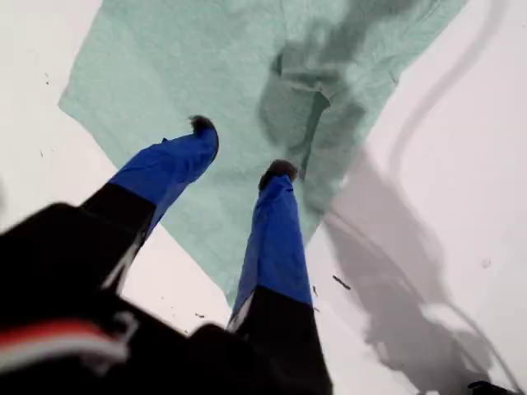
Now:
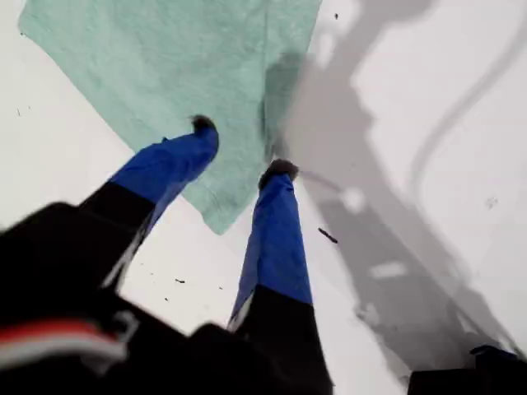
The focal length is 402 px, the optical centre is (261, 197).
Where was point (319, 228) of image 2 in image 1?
[333, 275]
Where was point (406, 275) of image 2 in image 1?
[414, 316]
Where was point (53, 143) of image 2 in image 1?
[77, 183]
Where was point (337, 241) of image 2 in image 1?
[350, 288]
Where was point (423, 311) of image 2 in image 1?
[429, 350]
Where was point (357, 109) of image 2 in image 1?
[371, 173]
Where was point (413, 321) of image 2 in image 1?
[420, 358]
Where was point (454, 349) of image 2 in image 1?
[457, 384]
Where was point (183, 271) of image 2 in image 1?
[202, 305]
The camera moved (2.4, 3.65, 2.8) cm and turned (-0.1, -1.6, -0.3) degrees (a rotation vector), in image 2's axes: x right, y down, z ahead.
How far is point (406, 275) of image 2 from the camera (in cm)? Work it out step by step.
Same point in image 1: (414, 316)
Lens distortion: small
Corrected for the turn = (414, 316) rotated by (0.1, 1.6, 0.3) degrees = (426, 317)
Disparity in y = 317 - 275 = 42 px
Pixels from centre = 317 - 197 = 120 px
Depth = (focal length * move down - pixels from centre * move ahead) / disparity = (402 * 3.65 - 120 * 2.8) / 42 = (1467.3 - 336) / 42 = 1131.3 / 42 = 26.9 cm
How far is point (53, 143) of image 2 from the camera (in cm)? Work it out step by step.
Same point in image 1: (77, 183)
Lens distortion: small
Corrected for the turn = (77, 183) rotated by (0.1, 1.6, 0.3) degrees = (90, 182)
Disparity in y = 182 - 143 = 39 px
Pixels from centre = 182 - 197 = -15 px
Depth = (focal length * move down - pixels from centre * move ahead) / disparity = (402 * 3.65 - (-15) * 2.8) / 39 = (1467.3 - (-42)) / 39 = 1509.3 / 39 = 38.7 cm
